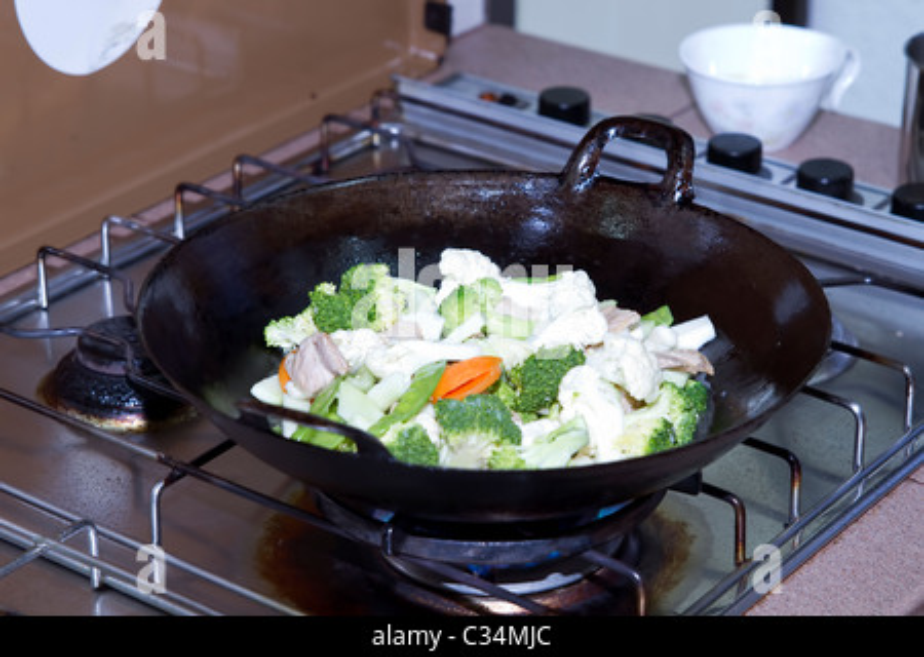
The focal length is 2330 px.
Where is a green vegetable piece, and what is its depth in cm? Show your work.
Position in the image: (475, 430)
Opposite edges: (440, 432), (518, 426)
Span in pixels = √((518 - 440)² + (432 - 426)²) = 78 px
Physical span ≈ 3.8 cm
Depth = focal length · physical span / span in pixels = 2330 · 3.8 / 78 = 113.5 cm
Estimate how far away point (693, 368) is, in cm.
121.4
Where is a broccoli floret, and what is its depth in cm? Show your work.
Position in the image: (358, 300)
Opposite edges: (311, 308), (401, 292)
Span in pixels = √((401 - 311)² + (308 - 292)²) = 91 px
Physical span ≈ 4.9 cm
Depth = focal length · physical span / span in pixels = 2330 · 4.9 / 91 = 125.5 cm
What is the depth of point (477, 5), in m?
1.794
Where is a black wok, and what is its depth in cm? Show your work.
Position in the image: (506, 228)
Opposite edges: (136, 315), (826, 302)
Span in pixels = √((826 - 136)² + (315 - 302)²) = 690 px
Physical span ≈ 37.2 cm
Depth = focal length · physical span / span in pixels = 2330 · 37.2 / 690 = 125.6 cm
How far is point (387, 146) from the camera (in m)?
1.622
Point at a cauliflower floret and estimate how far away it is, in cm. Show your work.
Position in the image: (549, 296)
Opposite edges: (502, 302), (596, 290)
Span in pixels = √((596 - 502)² + (302 - 290)²) = 95 px
Physical span ≈ 5.1 cm
Depth = focal length · physical span / span in pixels = 2330 · 5.1 / 95 = 125.1 cm
